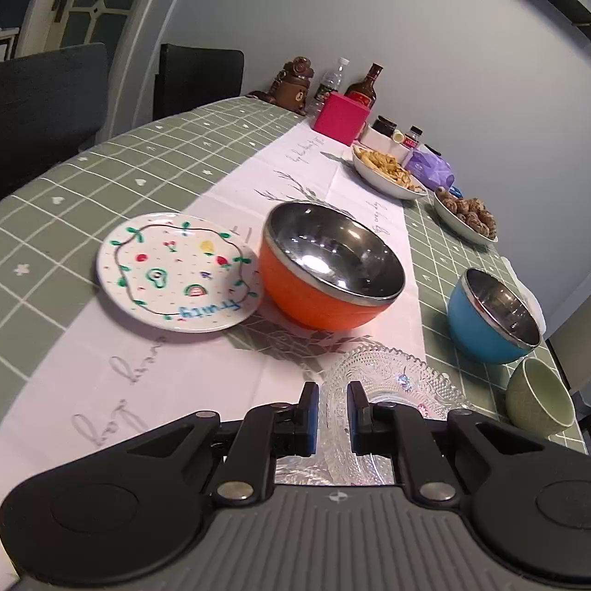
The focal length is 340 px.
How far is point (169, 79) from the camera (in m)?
0.523
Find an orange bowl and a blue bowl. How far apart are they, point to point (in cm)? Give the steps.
Orange bowl: at (331, 290), depth ≈ 23.9 cm
Blue bowl: at (493, 328), depth ≈ 33.5 cm
Gap in the image plane ≈ 17.1 cm
Depth gap = 33.5 - 23.9 = 9.6 cm
Straight-line distance = √(gap in the image plane² + depth gap²) = √(17.1² + 9.6²) = 19.6 cm
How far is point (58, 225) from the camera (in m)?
0.235
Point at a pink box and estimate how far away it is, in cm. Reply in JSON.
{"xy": [341, 117], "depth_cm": 82.2}
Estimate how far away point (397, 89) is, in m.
0.953
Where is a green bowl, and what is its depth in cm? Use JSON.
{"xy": [539, 405], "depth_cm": 29.6}
